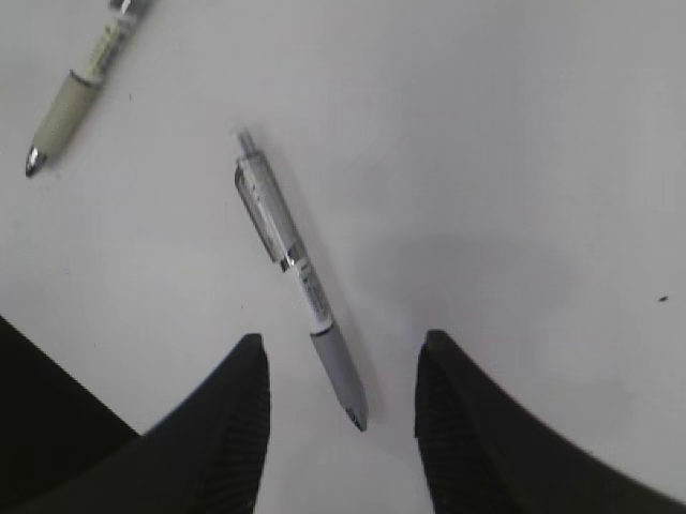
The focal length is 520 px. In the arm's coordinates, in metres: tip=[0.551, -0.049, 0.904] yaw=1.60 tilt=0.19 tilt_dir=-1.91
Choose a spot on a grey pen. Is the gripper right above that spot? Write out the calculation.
Grey pen: at (289, 247)
Spot straight below the gripper: (380, 207)
Gap right in the picture ≈ -0.040 m
Gap up in the picture ≈ -0.020 m
Picture right, in the arm's axes = (cos(yaw), sin(yaw)) = (cos(1.60), sin(1.60)) = (-0.029, 1.000)
Picture up, in the arm's axes = (-sin(yaw), cos(yaw)) = (-1.000, -0.029)
Move = gap right × picture right + gap up × picture up = -0.040 × (-0.029, 1.000) + (-0.020) × (-1.000, -0.029) = (0.021, -0.039) m
Target = tip + move = (0.551, -0.049) + (0.021, -0.039) = (0.572, -0.088) m
Length of the move = √(0.021² + (-0.039)²) = 0.044 m
Lined up (within 0.02 m)? 0.044 ≥ 0.02, so no
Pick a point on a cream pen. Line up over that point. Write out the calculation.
Cream pen: at (80, 92)
Spot straight below the gripper: (380, 207)
Gap right in the picture ≈ -0.129 m
Gap up in the picture ≈ 0.045 m
Picture right, in the arm's axes = (cos(yaw), sin(yaw)) = (cos(1.60), sin(1.60)) = (-0.029, 1.000)
Picture up, in the arm's axes = (-sin(yaw), cos(yaw)) = (-1.000, -0.029)
Move = gap right × picture right + gap up × picture up = -0.129 × (-0.029, 1.000) + 0.045 × (-1.000, -0.029) = (-0.041, -0.130) m
Target = tip + move = (0.551, -0.049) + (-0.041, -0.130) = (0.510, -0.179) m
Length of the move = √((-0.041)² + (-0.130)²) = 0.136 m
Lined up to begin with (within 0.02 m)? 0.136 ≥ 0.02, so no
